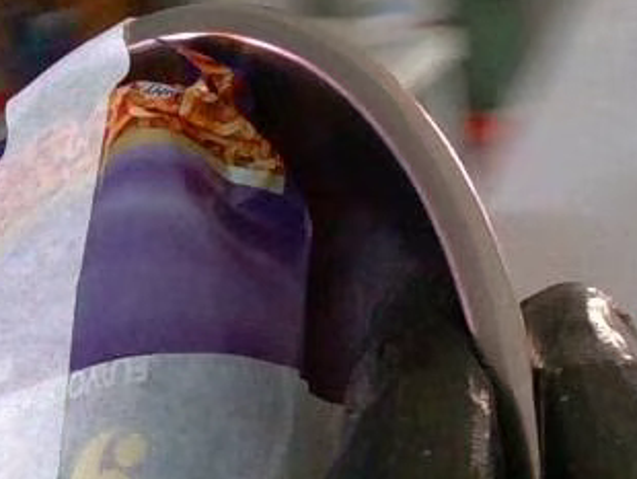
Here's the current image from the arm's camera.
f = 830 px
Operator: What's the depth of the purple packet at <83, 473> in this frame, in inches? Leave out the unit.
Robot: 4
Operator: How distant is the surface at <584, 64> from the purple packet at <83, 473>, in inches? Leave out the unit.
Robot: 15
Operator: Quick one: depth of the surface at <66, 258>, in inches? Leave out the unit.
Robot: 5
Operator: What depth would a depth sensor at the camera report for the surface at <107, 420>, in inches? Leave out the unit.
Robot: 4
